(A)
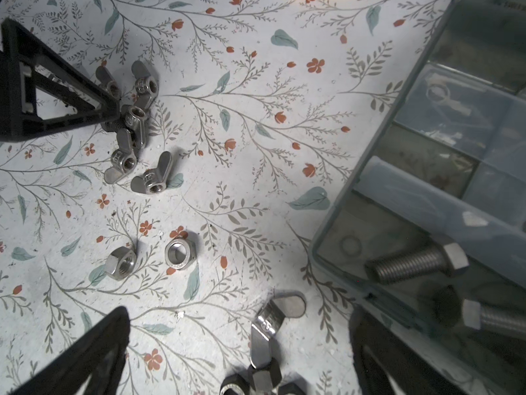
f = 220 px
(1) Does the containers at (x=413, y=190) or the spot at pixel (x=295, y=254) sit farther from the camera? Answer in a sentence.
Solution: The spot at pixel (x=295, y=254) is more distant.
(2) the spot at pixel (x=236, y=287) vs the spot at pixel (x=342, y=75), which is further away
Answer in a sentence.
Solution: It would be the spot at pixel (x=342, y=75).
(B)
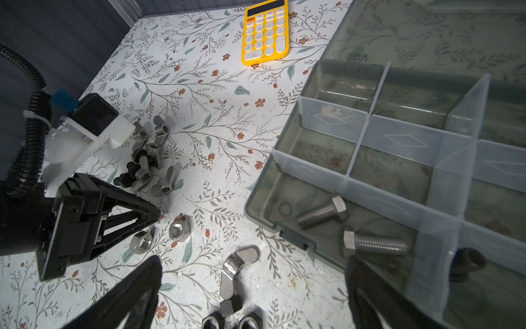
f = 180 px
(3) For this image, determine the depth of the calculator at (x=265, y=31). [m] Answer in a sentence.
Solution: It's 0.334 metres away.
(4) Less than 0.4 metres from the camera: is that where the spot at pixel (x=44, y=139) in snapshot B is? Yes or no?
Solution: yes
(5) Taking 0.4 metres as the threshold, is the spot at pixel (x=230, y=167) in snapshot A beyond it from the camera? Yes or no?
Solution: no
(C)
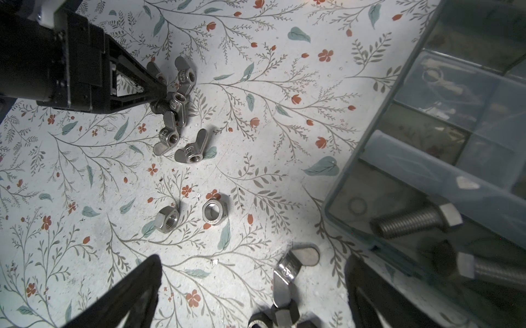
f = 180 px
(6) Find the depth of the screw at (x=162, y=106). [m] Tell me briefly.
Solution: About 0.236 metres from the camera.
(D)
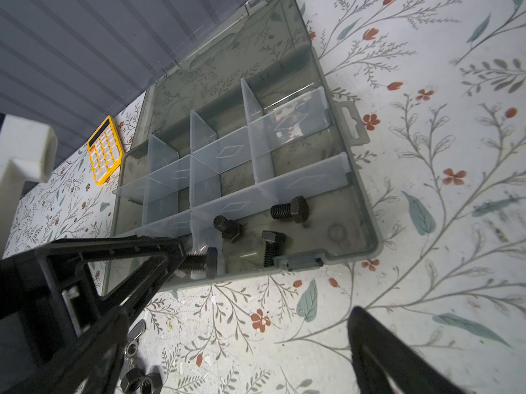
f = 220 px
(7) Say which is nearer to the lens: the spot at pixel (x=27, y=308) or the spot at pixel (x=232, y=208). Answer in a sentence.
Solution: The spot at pixel (x=27, y=308) is closer to the camera.
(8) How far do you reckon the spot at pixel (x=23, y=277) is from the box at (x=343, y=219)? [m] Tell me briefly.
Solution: approx 0.219 metres
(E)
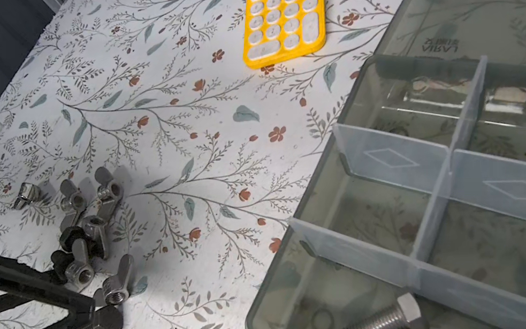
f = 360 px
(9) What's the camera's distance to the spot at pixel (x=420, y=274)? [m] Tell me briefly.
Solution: Around 0.179 metres.
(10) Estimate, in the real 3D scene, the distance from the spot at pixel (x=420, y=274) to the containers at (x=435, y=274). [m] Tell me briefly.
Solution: Approximately 0.012 metres.
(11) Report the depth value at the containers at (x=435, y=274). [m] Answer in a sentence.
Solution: I'd say 0.168 metres.
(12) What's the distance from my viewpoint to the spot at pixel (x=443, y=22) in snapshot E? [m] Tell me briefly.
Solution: Roughly 0.319 metres.
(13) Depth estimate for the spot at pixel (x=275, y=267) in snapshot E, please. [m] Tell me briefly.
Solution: Roughly 0.211 metres.
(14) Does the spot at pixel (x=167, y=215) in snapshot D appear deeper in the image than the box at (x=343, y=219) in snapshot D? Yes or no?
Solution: yes
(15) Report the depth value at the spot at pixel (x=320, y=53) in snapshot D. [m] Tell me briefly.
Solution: Somewhere near 0.278 metres.
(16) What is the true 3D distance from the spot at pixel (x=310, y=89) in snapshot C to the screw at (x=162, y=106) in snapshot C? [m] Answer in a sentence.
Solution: They're about 0.183 metres apart.
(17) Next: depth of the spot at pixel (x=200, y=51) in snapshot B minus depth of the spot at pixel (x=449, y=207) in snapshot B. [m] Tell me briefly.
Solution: by 0.260 metres
